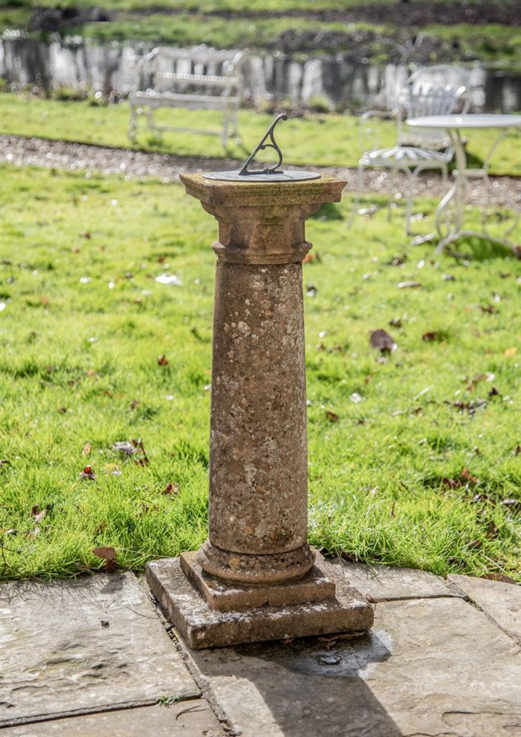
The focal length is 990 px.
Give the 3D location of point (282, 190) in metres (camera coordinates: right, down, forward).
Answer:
(0.07, -0.53, 2.96)

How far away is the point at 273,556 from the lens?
3.25 metres

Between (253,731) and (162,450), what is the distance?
2.06 m

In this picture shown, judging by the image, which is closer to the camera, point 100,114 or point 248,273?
point 248,273

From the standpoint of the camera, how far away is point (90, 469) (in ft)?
14.1

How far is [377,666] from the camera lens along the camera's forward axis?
3.03m

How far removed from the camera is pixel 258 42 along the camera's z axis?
3019 cm

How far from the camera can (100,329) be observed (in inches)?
250

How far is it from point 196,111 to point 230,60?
1878 millimetres

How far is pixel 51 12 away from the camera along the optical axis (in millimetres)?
33188

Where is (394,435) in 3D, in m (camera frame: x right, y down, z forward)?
(0.67, 0.34, 4.96)

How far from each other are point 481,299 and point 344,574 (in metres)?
4.24

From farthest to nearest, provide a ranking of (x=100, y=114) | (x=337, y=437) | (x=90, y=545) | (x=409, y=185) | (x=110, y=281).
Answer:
(x=100, y=114) → (x=409, y=185) → (x=110, y=281) → (x=337, y=437) → (x=90, y=545)

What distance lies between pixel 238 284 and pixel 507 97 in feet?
59.0

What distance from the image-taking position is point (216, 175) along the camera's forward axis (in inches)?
125

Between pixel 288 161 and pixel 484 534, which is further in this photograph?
pixel 288 161

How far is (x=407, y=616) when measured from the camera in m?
3.38

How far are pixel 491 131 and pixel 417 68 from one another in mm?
10752

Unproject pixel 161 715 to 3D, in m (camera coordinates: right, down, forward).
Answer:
(-0.27, 0.96, 2.74)

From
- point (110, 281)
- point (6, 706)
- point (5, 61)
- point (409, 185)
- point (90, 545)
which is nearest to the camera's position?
point (6, 706)

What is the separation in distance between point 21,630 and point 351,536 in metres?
1.33

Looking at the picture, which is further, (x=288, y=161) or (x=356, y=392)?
(x=288, y=161)

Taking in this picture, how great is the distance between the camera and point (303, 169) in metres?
11.7
